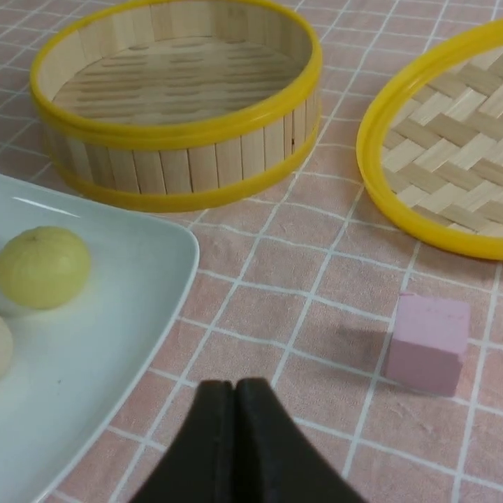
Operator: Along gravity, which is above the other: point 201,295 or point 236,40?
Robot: Point 236,40.
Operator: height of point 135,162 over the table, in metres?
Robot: 0.042 m.
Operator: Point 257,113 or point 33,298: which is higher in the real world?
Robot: Point 257,113.
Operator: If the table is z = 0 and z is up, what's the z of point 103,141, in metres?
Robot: 0.059 m.
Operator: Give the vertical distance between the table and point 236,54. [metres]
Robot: 0.028 m.
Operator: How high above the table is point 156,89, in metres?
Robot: 0.028 m.
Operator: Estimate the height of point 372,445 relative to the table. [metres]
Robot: 0.000 m.
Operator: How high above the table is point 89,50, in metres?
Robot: 0.047 m.
